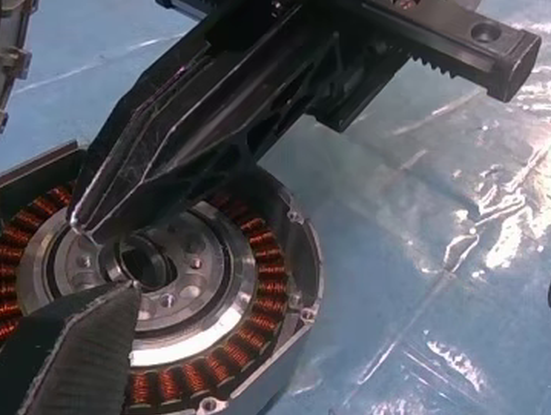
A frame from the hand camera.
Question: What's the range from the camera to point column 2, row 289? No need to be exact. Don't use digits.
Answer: fourteen centimetres

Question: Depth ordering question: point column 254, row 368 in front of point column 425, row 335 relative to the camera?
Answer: yes

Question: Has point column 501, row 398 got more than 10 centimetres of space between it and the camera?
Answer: yes

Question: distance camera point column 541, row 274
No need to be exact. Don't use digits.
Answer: twenty-two centimetres

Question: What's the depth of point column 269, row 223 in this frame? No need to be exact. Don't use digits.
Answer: seventeen centimetres

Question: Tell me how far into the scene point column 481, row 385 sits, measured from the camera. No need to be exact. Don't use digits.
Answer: eighteen centimetres

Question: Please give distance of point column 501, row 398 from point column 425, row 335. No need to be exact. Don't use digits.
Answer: three centimetres

